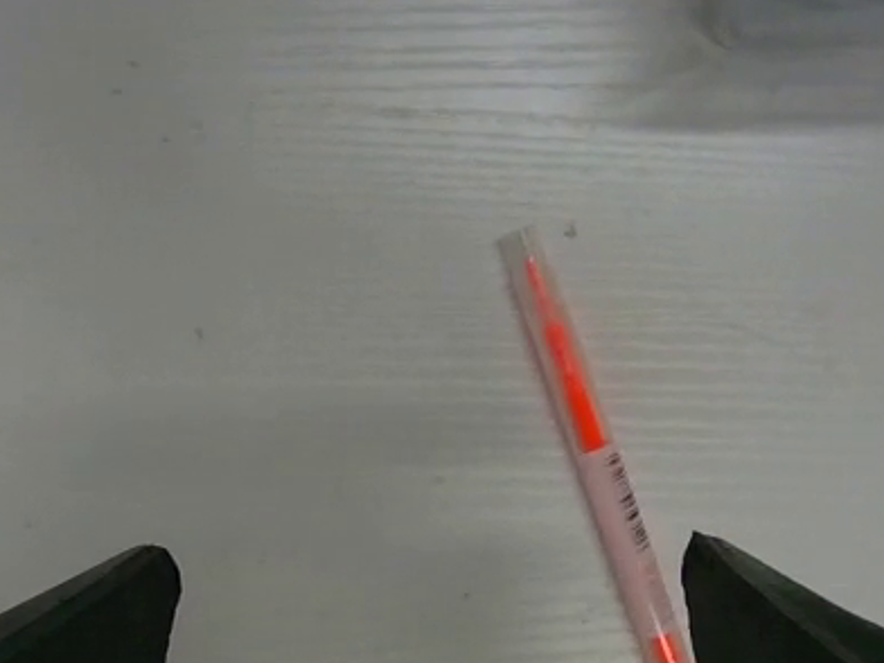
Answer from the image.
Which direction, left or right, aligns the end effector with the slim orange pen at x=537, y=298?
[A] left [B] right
B
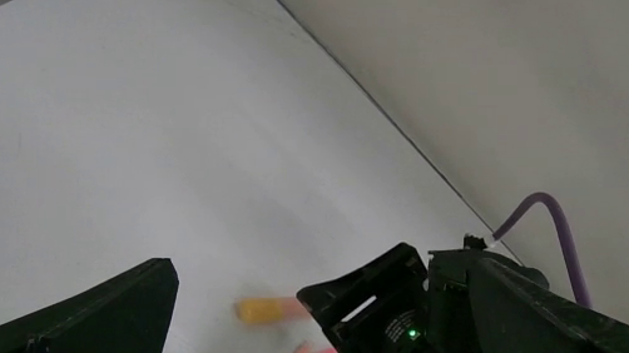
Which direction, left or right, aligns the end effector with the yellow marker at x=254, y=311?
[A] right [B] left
B
